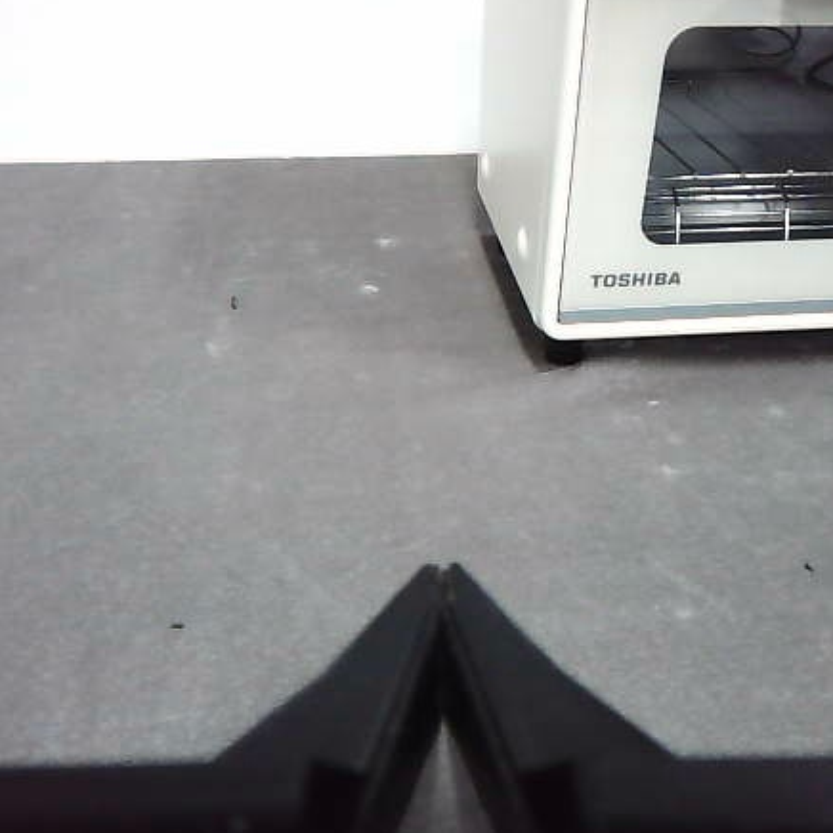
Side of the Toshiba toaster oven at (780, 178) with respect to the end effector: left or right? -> right
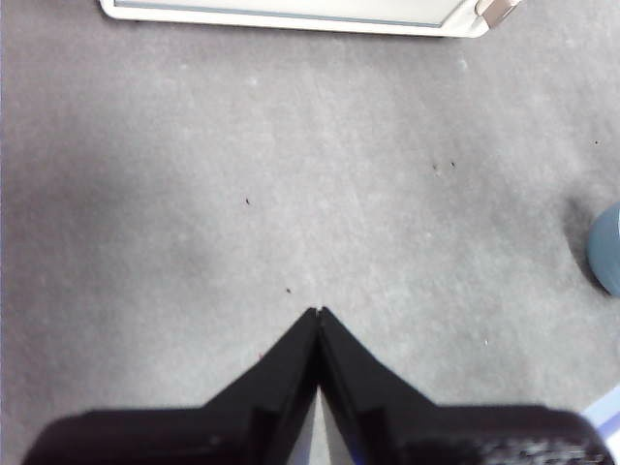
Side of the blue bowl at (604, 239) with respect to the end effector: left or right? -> right
